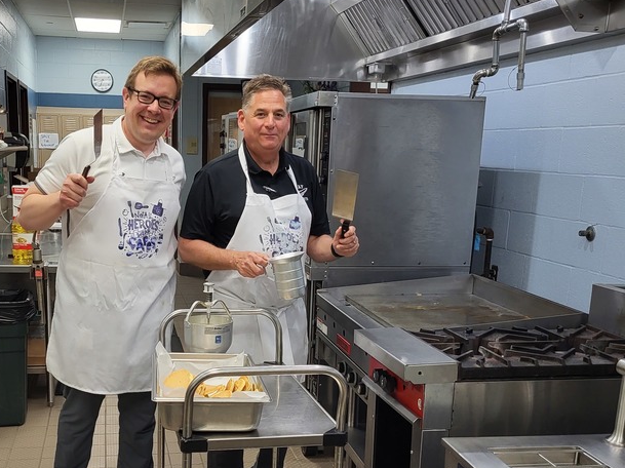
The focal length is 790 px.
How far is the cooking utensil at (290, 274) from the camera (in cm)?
292.9
